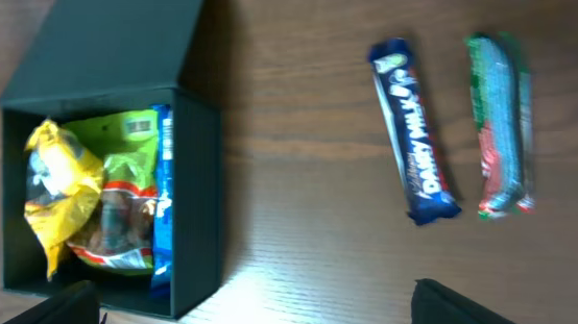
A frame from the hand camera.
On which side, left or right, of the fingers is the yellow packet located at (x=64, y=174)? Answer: left
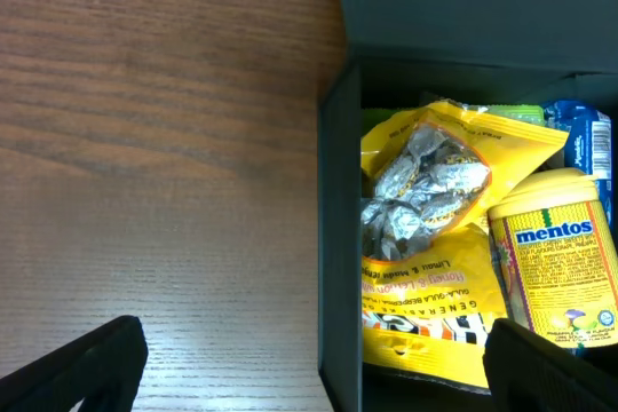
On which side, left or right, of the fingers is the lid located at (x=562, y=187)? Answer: right
